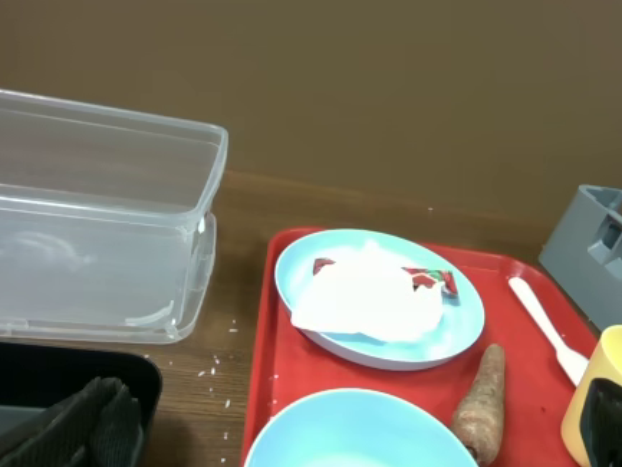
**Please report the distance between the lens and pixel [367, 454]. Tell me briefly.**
The z-distance from the camera to pixel [367, 454] is 26.4 centimetres.

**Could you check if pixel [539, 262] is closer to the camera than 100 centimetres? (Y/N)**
Y

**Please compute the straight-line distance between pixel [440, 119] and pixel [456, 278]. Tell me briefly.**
The real-world distance between pixel [440, 119] and pixel [456, 278] is approximately 24.3 centimetres.

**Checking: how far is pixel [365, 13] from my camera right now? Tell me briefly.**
From the lens, pixel [365, 13] is about 52.7 centimetres away.

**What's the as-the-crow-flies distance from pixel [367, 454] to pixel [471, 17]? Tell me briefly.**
The segment joining pixel [367, 454] and pixel [471, 17] has a length of 48.9 centimetres.

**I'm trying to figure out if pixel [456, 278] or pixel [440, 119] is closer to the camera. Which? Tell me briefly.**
Weighing pixel [456, 278] against pixel [440, 119] for camera distance, the nearer is pixel [456, 278].

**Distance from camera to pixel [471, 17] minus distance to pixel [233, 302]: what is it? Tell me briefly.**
The depth of pixel [471, 17] exceeds that of pixel [233, 302] by 14.2 centimetres.

